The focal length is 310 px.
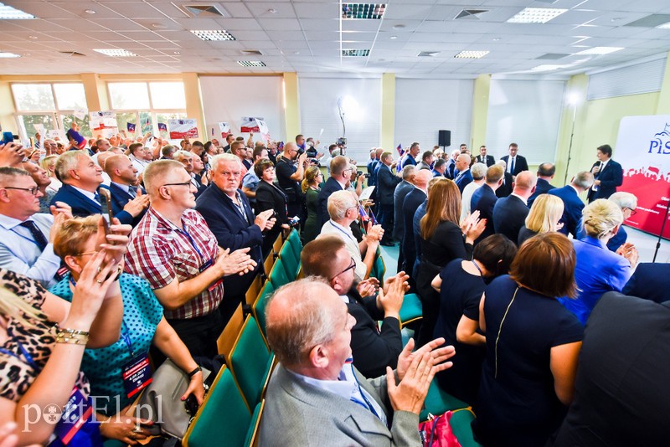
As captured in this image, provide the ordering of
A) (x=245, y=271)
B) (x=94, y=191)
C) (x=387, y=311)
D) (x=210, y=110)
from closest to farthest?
(x=387, y=311)
(x=245, y=271)
(x=94, y=191)
(x=210, y=110)

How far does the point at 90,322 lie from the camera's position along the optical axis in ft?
3.06

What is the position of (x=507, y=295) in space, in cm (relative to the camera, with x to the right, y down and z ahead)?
(77, 32, 138)

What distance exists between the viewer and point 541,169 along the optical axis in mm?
4195

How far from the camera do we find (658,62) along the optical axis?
739 centimetres

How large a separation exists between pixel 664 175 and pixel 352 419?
8.44 meters

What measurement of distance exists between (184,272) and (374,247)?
4.37 feet

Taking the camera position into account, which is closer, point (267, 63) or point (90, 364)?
point (90, 364)

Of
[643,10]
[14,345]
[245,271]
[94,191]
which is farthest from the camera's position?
[643,10]

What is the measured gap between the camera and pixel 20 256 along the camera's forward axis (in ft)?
6.01

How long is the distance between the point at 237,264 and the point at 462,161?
4572 mm

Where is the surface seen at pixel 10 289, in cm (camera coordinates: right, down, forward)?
(-99, 20, 94)

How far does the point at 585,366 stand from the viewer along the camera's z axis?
1068 millimetres

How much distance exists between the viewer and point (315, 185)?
4.38m

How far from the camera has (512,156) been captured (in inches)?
305

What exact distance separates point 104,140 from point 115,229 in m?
6.03

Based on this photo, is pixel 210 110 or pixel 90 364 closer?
pixel 90 364

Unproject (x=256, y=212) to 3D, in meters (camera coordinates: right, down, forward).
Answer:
(-0.96, -0.14, 3.77)

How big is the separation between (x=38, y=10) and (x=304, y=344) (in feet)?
22.4

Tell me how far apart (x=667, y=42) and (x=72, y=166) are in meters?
10.2

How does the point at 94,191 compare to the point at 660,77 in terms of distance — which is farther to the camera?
the point at 660,77

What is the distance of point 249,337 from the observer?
1.67 m

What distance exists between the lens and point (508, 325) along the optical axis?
1321 mm
